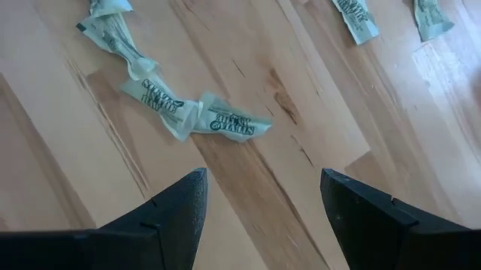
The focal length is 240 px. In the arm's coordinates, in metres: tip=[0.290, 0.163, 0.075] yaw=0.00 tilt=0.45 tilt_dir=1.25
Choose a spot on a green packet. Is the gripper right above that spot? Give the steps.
Green packet: at (224, 120)
Going straight down, the gripper lands at: (240, 166)
Gap right in the image ≈ -0.013 m
Gap up in the image ≈ 0.036 m
Image right, in the arm's axes = (cos(yaw), sin(yaw)) = (cos(0.00), sin(0.00)) = (1.000, 0.000)
Image up, in the arm's axes = (-sin(yaw), cos(yaw)) = (0.000, 1.000)
Move = gap right × image right + gap up × image up = -0.013 × (1.000, 0.000) + 0.036 × (0.000, 1.000) = (-0.013, 0.036) m
Target = tip + move = (0.290, 0.163) + (-0.013, 0.036) = (0.277, 0.199) m
Length of the move = √((-0.013)² + 0.036²) = 0.038 m
Lined up (within 0.02 m)? 0.038 ≥ 0.02, so no
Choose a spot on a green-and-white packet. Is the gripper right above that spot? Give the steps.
Green-and-white packet: at (434, 25)
Going straight down, the gripper lands at: (240, 166)
Gap right in the image ≈ 0.194 m
Gap up in the image ≈ 0.138 m
Image right, in the arm's axes = (cos(yaw), sin(yaw)) = (cos(0.00), sin(0.00)) = (1.000, 0.000)
Image up, in the arm's axes = (-sin(yaw), cos(yaw)) = (0.000, 1.000)
Move = gap right × image right + gap up × image up = 0.194 × (1.000, 0.000) + 0.138 × (0.000, 1.000) = (0.194, 0.138) m
Target = tip + move = (0.290, 0.163) + (0.194, 0.138) = (0.484, 0.301) m
Length of the move = √(0.194² + 0.138²) = 0.238 m
Lined up (within 0.02 m)? 0.238 ≥ 0.02, so no
